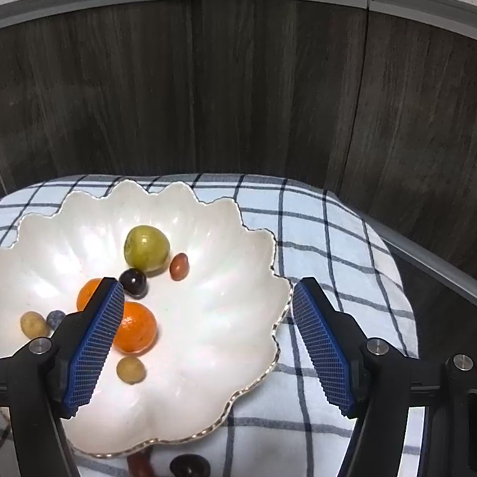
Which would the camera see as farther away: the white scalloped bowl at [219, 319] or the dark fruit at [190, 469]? the white scalloped bowl
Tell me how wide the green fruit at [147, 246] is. 4.5 cm
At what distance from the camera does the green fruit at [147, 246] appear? 30.5 cm
